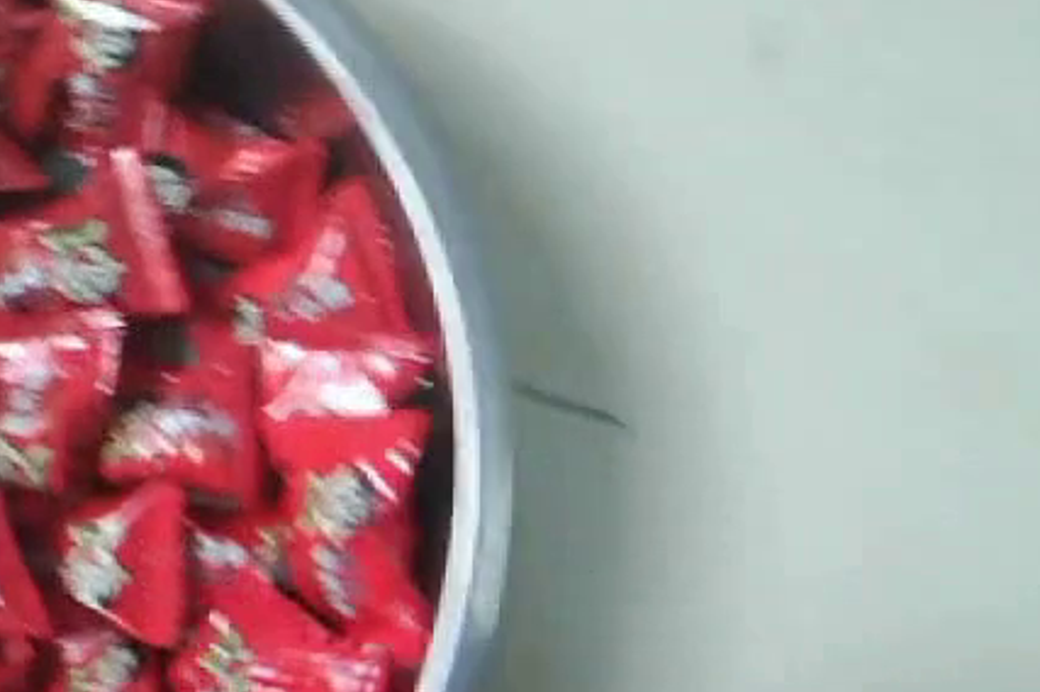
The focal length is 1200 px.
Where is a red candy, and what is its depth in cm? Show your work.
Pixel: (45, 366)
Opposite edges: (43, 315), (43, 490)
Size in pixels = 490 - 315 = 175 px
Real size ≈ 3.1 cm
Distance = focal length × real size / size in pixels = 1200 × 3.1 / 175 = 21.3 cm
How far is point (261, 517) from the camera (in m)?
0.21
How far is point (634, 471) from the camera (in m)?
0.22
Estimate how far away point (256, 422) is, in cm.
21.0
